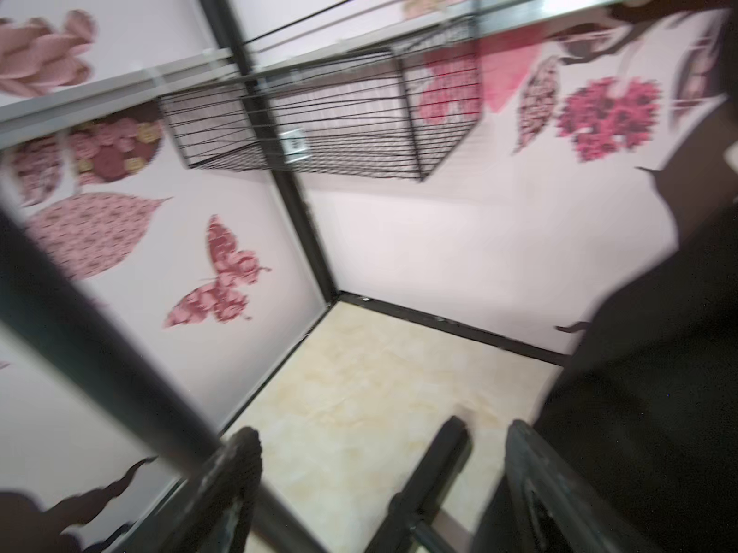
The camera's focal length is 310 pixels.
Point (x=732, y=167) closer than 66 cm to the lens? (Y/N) Y.
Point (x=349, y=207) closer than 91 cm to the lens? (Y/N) Y.
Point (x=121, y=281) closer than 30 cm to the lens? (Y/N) N.
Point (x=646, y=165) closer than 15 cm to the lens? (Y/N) N.
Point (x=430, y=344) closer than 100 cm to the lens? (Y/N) Y.
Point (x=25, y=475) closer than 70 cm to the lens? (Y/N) Y.
